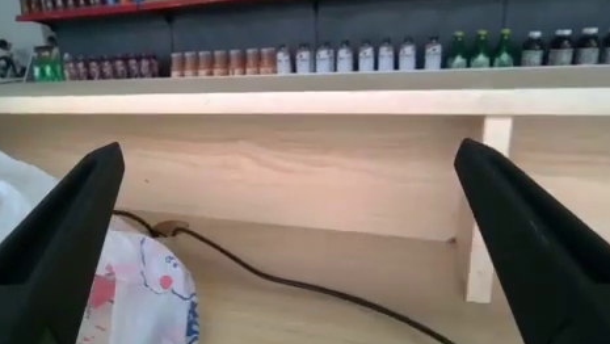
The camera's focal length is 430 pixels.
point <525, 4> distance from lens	1.77 m
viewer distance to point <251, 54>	1.91 m
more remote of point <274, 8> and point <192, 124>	point <274, 8>
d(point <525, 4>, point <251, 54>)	1.12 m
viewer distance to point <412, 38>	1.93 m
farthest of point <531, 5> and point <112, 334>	point <531, 5>
